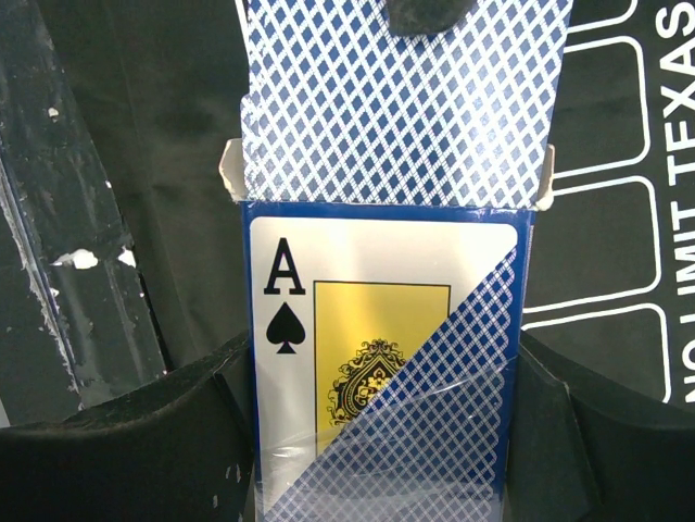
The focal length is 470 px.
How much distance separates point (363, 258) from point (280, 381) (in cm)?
3.6

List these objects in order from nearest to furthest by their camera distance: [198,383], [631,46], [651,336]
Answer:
1. [198,383]
2. [631,46]
3. [651,336]

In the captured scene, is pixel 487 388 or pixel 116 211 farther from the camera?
pixel 116 211

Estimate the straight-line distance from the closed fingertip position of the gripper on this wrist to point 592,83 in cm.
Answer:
20.7

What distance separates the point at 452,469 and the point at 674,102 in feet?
0.840

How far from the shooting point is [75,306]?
324mm

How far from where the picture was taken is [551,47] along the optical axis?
0.306 ft

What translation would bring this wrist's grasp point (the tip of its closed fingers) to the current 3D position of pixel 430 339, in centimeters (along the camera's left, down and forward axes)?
(-0.7, -0.2, -4.1)

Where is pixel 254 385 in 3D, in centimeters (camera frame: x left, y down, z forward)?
(2.3, 3.1, 12.0)

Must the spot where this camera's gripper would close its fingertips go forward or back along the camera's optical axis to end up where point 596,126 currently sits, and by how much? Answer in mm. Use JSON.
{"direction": "forward", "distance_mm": 111}

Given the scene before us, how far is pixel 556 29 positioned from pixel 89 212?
300mm

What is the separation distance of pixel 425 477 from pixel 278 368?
0.149 feet

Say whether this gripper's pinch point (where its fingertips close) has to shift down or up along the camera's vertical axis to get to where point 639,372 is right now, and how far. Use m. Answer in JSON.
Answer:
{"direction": "down", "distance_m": 0.050}

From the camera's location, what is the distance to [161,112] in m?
0.291

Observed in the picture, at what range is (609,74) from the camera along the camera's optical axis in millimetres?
254

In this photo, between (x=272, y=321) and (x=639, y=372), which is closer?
(x=272, y=321)

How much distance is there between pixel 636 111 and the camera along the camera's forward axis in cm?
25.6

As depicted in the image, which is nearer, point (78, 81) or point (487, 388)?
point (487, 388)

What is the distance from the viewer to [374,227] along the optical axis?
0.104 meters

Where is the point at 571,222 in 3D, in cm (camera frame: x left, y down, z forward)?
(-13.5, -2.3, 27.1)

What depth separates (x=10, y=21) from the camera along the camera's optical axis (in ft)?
0.969

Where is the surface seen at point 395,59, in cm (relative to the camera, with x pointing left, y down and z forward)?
(-1.0, -4.2, 9.7)

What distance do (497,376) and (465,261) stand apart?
0.029 meters

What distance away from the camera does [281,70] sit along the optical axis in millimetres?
100

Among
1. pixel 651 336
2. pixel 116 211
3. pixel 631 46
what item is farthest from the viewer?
pixel 116 211

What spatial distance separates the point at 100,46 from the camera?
29.0 cm

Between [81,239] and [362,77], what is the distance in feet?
0.909
